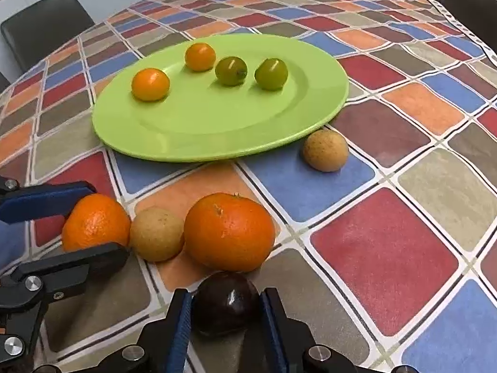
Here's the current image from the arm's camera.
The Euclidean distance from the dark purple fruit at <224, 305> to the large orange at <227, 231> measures 1.2 inches.
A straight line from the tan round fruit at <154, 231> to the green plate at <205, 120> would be 4.5 inches long.
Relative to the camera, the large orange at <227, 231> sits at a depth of 4.7 inches.
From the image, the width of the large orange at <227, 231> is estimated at 1.6 inches.
